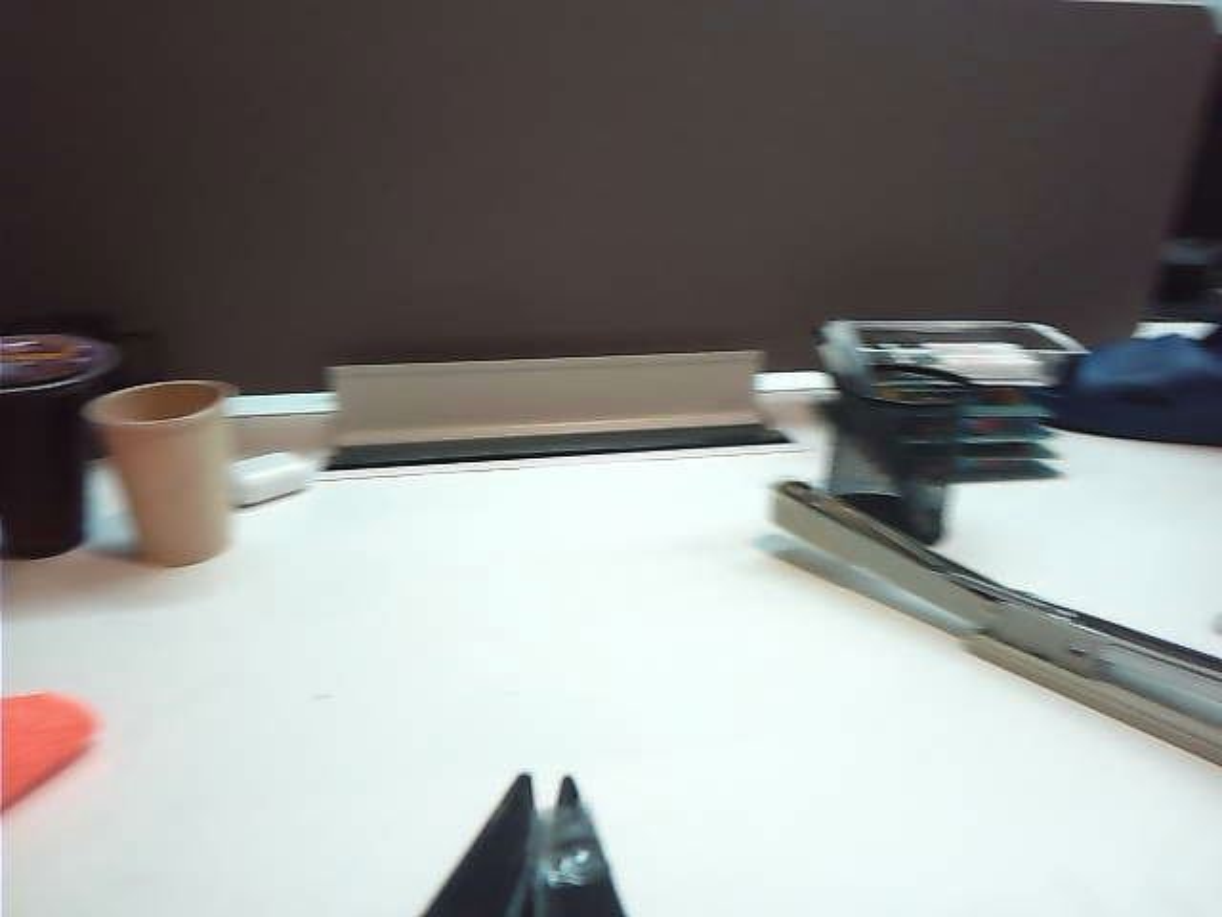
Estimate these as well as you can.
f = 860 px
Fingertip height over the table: 18.3 centimeters
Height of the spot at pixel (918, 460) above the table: 5.4 centimeters
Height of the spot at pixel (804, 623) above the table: 0.0 centimeters
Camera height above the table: 25.4 centimeters
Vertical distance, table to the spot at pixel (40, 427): 8.5 centimeters
